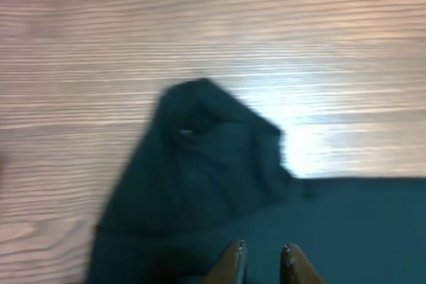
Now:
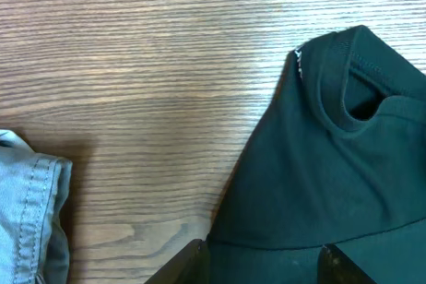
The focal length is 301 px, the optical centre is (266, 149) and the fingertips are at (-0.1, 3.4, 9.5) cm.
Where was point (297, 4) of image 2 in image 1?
[165, 63]
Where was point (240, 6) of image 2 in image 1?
[126, 64]
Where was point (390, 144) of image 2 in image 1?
[227, 156]
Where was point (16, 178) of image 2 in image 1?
out of view
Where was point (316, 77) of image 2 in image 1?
[174, 110]
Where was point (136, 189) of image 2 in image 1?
[38, 194]
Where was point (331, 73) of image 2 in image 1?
[184, 107]
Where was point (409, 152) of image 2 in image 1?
[240, 162]
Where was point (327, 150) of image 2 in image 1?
[184, 161]
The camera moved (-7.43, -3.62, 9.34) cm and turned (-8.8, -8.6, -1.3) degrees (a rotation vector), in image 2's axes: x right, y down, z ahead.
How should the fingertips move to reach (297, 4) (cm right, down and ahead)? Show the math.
Same point in image 1: (165, 63)
Lens distortion: small
Without the rotation = (165, 63) rotated by (8.8, 8.6, 1.3) degrees = (212, 13)
Parallax in x = 212 − 297 = -85 px
Pixels from centre = 212 − 266 = -54 px
Depth = (focal length × move right − pixels from centre × move ahead) ÷ parallax = (301 × (-7.43) − (-54) × 9.34) ÷ (-85) = (-2236.43 − (-504.36)) ÷ (-85) = -1732.07 ÷ (-85) = 20.4 cm
Right of the camera = (x − centre x) × depth ÷ focal length = (297 − 266) × 20.4 ÷ 301 = 2.1 cm
Down from the camera = (y − centre y) × depth ÷ focal length = (4 − 149) × 20.4 ÷ 301 = -9.8 cm
From the fingertips = (right, down, depth) − fingertips = (2.1, -9.8, 20.4) − (-0.1, 3.4, 9.5) = (2.2, -13.2, 10.9) cm
Would closing now pinch that exact spot? no
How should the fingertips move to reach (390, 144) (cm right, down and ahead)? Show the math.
Same point in image 1: (227, 156)
Lens distortion: small
Without the rotation = (227, 156) rotated by (8.8, 8.6, 1.3) degrees = (273, 109)
Parallax in x = 273 − 390 = -117 px
Pixels from centre = 273 − 266 = 7 px
Depth = (focal length × move right − pixels from centre × move ahead) ÷ parallax = (301 × (-7.43) − 7 × 9.34) ÷ (-117) = (-2236.43 − 65.38) ÷ (-117) = -2301.81 ÷ (-117) = 19.7 cm
Right of the camera = (x − centre x) × depth ÷ focal length = (390 − 266) × 19.7 ÷ 301 = 8.1 cm
Down from the camera = (y − centre y) × depth ÷ focal length = (144 − 149) × 19.7 ÷ 301 = -0.3 cm
From the fingertips = (right, down, depth) − fingertips = (8.1, -0.3, 19.7) − (-0.1, 3.4, 9.5) = (8.2, -3.7, 10.2) cm
Would closing now pinch that exact spot? no
